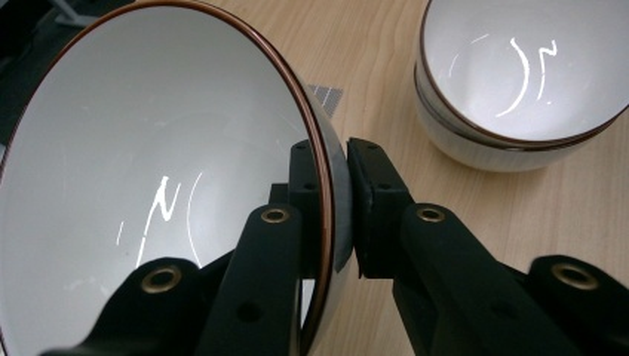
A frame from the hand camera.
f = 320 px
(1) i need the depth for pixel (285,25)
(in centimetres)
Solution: 34.6 centimetres
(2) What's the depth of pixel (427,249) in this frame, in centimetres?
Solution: 6.5 centimetres
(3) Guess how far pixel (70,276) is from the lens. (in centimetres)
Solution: 15.9 centimetres
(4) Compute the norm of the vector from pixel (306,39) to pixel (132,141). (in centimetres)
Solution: 22.3 centimetres
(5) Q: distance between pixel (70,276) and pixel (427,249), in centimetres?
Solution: 17.6 centimetres
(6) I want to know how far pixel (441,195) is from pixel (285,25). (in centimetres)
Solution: 24.3 centimetres
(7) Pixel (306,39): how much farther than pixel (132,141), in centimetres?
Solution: 16.3 centimetres
